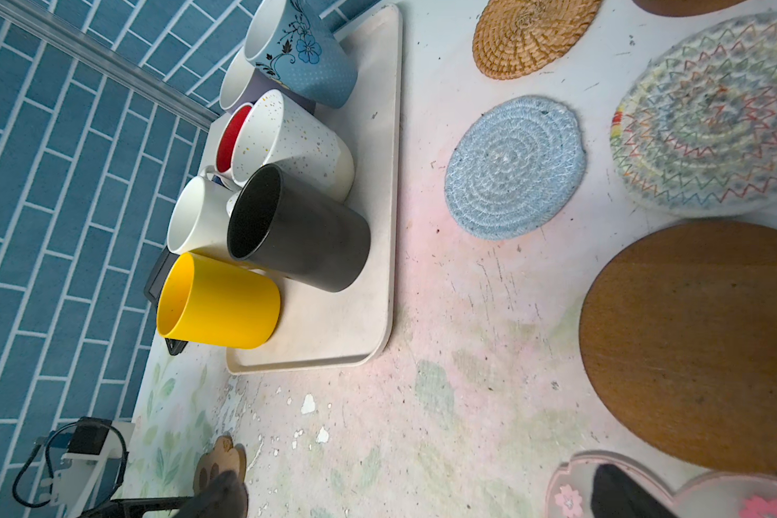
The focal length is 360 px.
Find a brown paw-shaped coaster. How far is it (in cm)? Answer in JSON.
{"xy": [226, 457], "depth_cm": 40.1}
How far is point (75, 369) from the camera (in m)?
0.615
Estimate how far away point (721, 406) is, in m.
0.160
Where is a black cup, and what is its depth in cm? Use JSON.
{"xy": [293, 231], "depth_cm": 27.7}
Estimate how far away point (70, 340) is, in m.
0.612
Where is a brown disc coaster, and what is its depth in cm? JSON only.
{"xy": [737, 340], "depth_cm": 16.2}
